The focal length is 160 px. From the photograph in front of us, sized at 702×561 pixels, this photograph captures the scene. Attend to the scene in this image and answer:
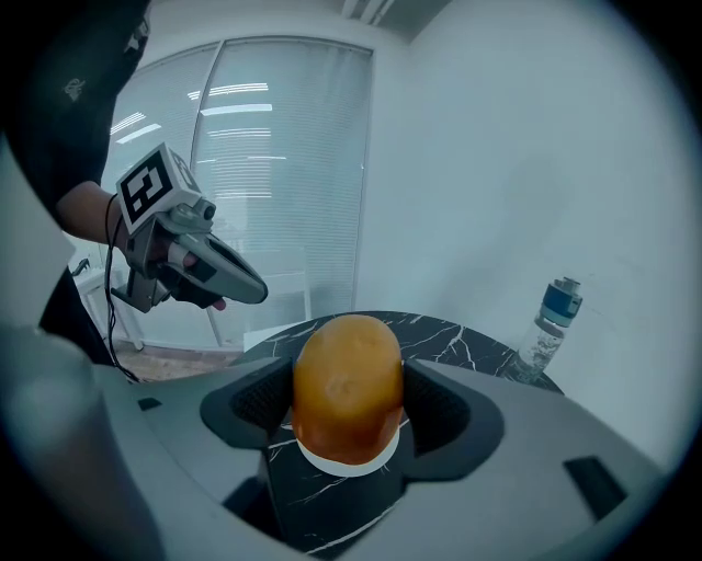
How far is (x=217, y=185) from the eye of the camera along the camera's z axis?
0.736 m

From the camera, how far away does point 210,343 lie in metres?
1.031

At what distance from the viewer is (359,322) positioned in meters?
0.094

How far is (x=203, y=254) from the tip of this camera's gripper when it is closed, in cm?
15.1

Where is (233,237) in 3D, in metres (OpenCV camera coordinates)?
(-0.703, -0.249, 0.858)

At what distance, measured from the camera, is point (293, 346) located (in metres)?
0.362

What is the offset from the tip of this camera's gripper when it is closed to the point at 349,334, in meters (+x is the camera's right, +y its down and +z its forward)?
(0.007, -0.023, -0.021)

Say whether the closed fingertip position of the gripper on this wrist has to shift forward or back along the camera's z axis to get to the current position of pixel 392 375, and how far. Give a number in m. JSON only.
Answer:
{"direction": "back", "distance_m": 0.031}

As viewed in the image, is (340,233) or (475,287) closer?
(475,287)

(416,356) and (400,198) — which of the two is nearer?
(416,356)

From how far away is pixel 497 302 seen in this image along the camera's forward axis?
1.543 feet

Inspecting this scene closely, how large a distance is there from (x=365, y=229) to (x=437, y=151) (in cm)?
62.6

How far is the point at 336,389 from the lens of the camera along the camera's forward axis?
0.065 meters

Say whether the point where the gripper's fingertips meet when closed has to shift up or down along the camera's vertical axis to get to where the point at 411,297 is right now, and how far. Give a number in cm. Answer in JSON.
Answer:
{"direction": "down", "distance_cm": 5.0}

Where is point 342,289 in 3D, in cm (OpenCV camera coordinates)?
(-5.5, 8.4, 122.4)

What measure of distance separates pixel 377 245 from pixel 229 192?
95.8cm

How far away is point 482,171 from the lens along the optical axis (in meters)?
0.465

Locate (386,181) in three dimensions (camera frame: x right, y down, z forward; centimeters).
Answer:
(21.3, -56.9, 87.4)

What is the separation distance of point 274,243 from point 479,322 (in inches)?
44.02

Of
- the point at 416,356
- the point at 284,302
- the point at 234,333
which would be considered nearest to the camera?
the point at 416,356

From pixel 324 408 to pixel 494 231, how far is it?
2.310 feet

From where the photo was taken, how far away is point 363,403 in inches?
2.47

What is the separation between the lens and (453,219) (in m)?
0.610

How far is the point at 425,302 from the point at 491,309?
331mm

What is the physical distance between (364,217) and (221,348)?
1.488 metres

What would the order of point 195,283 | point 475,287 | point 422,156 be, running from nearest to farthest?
point 195,283 < point 475,287 < point 422,156
